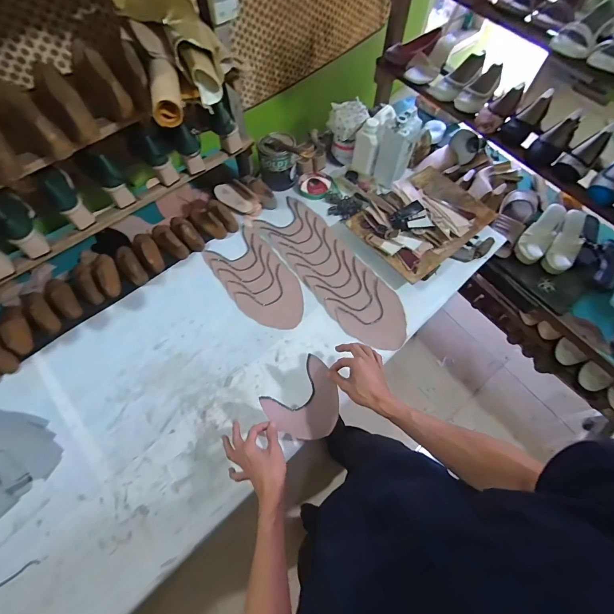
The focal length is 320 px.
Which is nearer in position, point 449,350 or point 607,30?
point 607,30

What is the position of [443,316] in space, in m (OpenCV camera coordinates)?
(0.697, 0.050, 1.617)

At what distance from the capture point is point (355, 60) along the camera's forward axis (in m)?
1.48

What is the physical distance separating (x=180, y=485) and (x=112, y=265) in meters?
0.58

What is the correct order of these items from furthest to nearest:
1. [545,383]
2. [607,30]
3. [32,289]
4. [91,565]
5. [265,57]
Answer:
[545,383]
[265,57]
[32,289]
[607,30]
[91,565]

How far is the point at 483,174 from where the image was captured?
1.13 meters

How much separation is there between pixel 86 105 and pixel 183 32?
0.802ft

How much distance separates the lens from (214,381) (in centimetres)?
75.2

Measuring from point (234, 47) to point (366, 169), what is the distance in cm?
63.5

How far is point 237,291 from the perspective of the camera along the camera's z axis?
33.19 inches

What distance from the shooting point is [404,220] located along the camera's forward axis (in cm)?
86.2

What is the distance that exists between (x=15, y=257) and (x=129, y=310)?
0.920ft

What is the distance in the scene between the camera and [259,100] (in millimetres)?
1285

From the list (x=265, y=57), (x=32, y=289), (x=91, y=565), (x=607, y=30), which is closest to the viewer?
(x=91, y=565)

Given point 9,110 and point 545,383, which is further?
point 545,383

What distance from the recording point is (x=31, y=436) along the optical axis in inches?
26.72

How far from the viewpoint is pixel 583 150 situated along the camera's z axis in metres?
0.86

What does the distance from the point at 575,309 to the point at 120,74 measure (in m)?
1.53

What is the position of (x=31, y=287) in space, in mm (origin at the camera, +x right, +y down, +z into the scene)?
(-891, -62, 1042)

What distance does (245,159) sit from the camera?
1.11 metres

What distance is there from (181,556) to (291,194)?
0.93 metres

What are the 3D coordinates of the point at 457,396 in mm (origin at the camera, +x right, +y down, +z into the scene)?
(724, 432, 1521)

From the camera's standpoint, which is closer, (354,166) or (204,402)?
(204,402)
